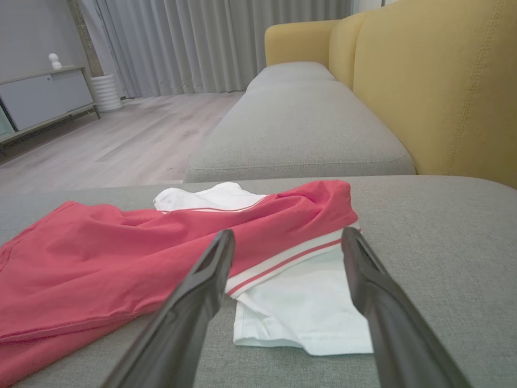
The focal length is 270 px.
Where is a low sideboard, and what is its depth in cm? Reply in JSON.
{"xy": [20, 107], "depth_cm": 182.9}
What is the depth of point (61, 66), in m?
2.444
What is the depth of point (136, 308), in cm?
21.4
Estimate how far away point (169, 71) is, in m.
3.392
